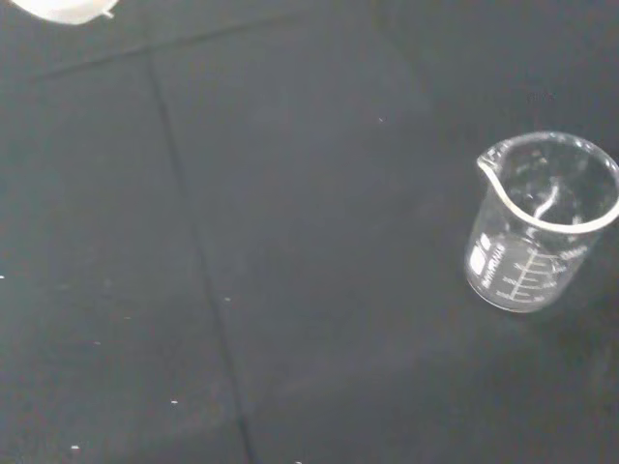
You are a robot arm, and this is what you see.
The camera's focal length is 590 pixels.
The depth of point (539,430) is 34 cm.
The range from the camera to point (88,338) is 38 cm.
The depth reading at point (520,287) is 35 cm.
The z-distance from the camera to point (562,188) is 35 cm.
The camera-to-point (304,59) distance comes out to 52 cm.
